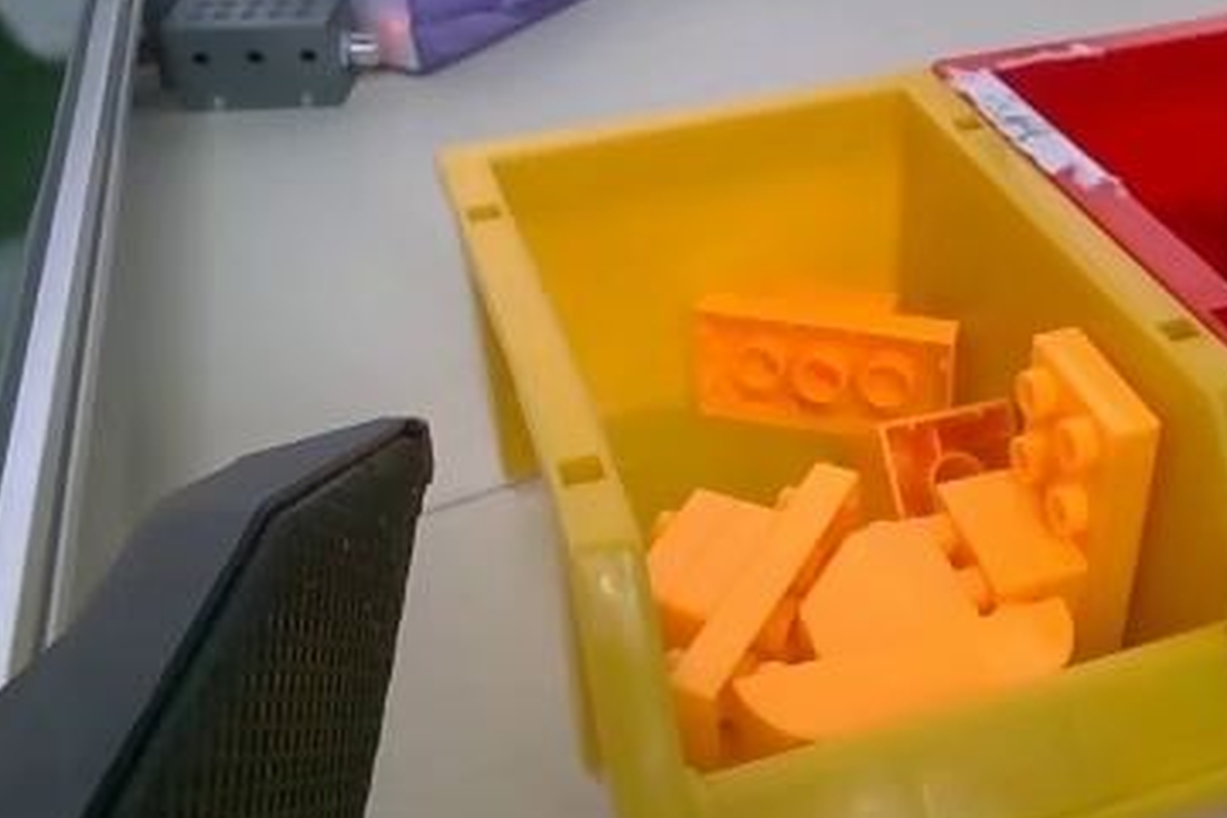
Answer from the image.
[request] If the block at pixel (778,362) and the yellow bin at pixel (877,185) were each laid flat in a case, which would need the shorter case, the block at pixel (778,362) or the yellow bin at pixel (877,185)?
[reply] the block
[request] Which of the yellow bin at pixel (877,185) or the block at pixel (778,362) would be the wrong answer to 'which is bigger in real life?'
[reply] the block
